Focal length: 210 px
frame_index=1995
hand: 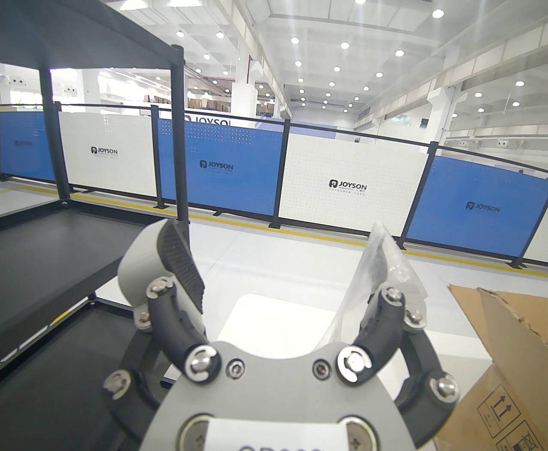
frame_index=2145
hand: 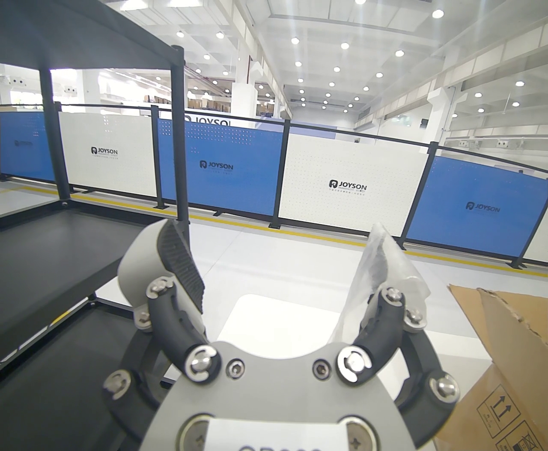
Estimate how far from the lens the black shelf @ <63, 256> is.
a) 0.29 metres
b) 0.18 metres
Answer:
a
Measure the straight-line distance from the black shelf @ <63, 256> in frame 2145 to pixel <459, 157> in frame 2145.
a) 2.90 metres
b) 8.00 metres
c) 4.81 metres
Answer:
a
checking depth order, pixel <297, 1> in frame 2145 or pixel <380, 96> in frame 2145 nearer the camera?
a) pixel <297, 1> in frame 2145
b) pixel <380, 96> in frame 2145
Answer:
a
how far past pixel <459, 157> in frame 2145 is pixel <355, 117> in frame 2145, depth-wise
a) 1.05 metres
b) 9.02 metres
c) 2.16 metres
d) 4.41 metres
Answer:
d
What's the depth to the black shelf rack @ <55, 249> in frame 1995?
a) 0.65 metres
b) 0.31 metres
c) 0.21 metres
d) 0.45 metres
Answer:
b
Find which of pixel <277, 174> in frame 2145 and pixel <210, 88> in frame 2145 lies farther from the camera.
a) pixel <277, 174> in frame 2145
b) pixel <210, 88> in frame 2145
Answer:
b
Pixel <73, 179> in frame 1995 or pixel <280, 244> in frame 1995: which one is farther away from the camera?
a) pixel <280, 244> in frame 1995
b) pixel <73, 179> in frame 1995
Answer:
b
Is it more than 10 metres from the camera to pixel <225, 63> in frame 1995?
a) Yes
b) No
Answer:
b
